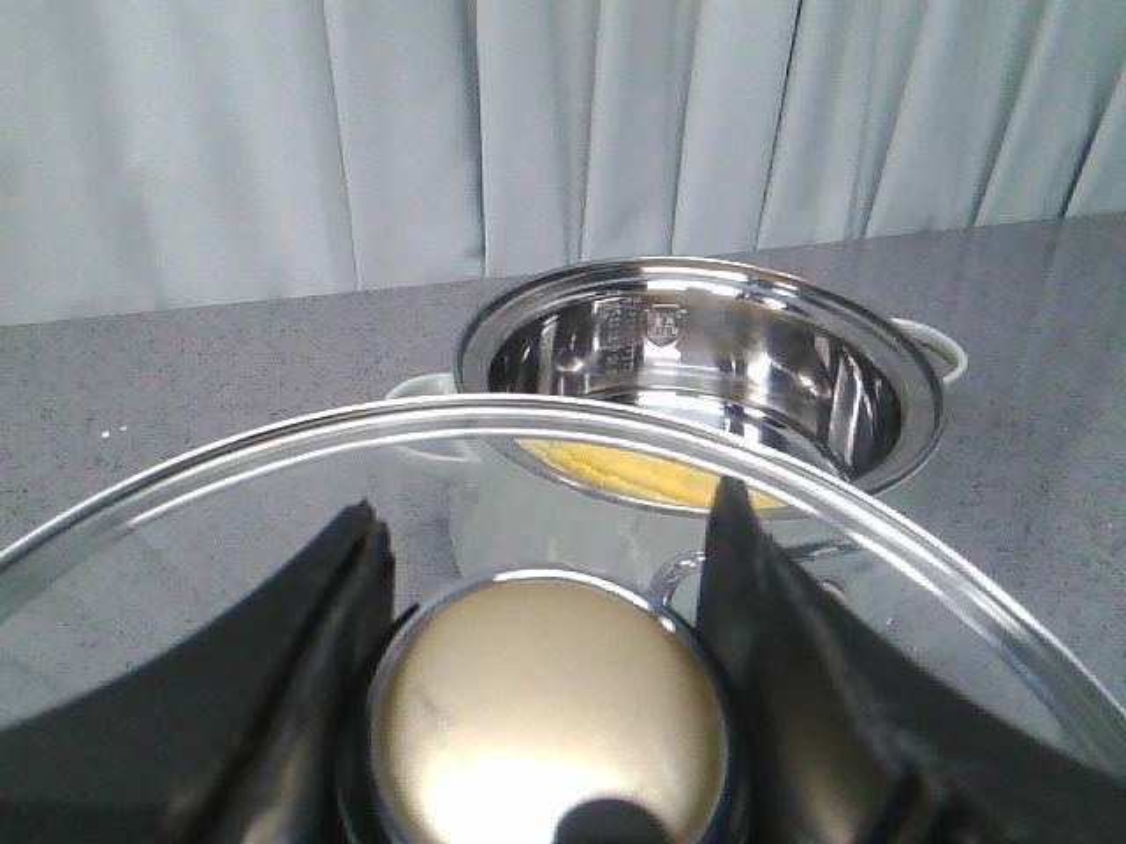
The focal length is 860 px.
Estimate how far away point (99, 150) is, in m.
0.66
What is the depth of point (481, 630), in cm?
10.0
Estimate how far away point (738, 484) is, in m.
0.13
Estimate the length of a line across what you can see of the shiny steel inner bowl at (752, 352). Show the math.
Actual size ~ 23.1 cm
Edge pixels: (496, 300), (942, 411)
Size in pixels = sqrt((942 - 496)**2 + (411 - 300)**2) = 460 px
